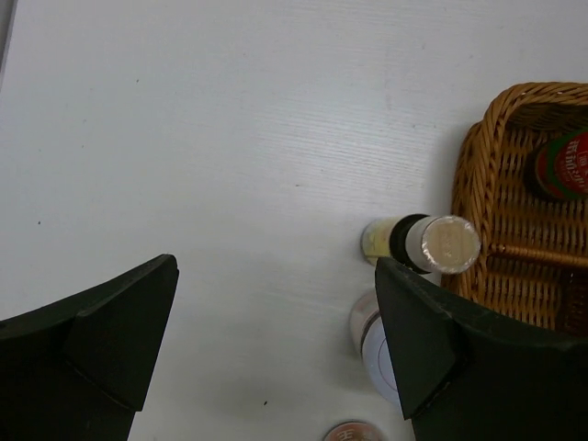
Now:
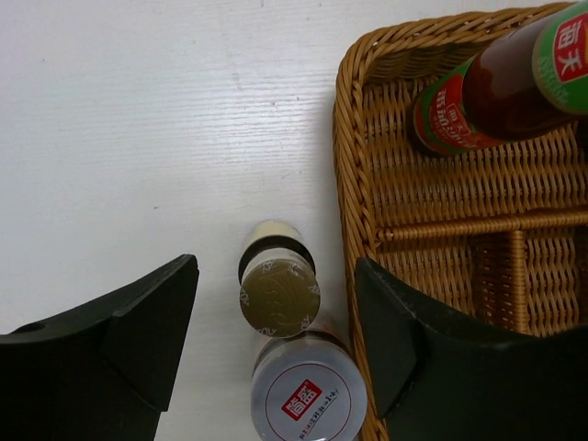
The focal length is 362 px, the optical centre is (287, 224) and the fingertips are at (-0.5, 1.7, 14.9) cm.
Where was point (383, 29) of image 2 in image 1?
[533, 84]
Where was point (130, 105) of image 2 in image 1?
[299, 101]
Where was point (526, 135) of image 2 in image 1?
out of view
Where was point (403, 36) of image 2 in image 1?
[549, 92]
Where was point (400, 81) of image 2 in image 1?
[527, 130]
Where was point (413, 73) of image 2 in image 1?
[542, 126]
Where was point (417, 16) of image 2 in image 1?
[563, 80]
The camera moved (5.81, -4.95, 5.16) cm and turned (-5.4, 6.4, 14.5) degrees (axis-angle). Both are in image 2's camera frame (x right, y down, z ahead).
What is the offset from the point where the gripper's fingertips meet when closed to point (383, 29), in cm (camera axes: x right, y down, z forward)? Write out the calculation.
In image 1: (533, 84)
Lens distortion: small
Without the rotation = (533, 84) rotated by (5.4, -6.4, -14.5) degrees = (443, 1)
Disparity in x = 443 - 383 = 60 px
Pixels from centre = 443 - 287 = 156 px
Depth = (focal length * move right - pixels from centre * move ahead) / disparity = (362 * 5.81 - 156 * 5.16) / 60 = (2103.22 - 804.96) / 60 = 1298.26 / 60 = 21.6 cm
Right of the camera ≈ 5.9 cm
Down from the camera ≈ -11.7 cm
Offset = (right, down, depth) - fingertips = (5.9, -11.7, 21.6) - (-0.5, 1.7, 14.9) = (6.4, -13.4, 6.7) cm
Would the fingertips close on that exact spot? no
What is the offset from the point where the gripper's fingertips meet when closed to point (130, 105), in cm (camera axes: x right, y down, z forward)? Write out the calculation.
In image 1: (299, 101)
Lens distortion: small
Without the rotation = (299, 101) rotated by (5.4, -6.4, -14.5) degrees = (221, 67)
Disparity in x = 221 - 130 = 91 px
Pixels from centre = 221 - 287 = -66 px
Depth = (focal length * move right - pixels from centre * move ahead) / disparity = (362 * 5.81 - (-66) * 5.16) / 91 = (2103.22 - (-340.56)) / 91 = 2443.78 / 91 = 26.9 cm
Right of the camera ≈ -11.8 cm
Down from the camera ≈ -8.9 cm
Offset = (right, down, depth) - fingertips = (-11.8, -8.9, 26.9) - (-0.5, 1.7, 14.9) = (-11.3, -10.6, 12.0) cm
Would the fingertips close on that exact spot? no
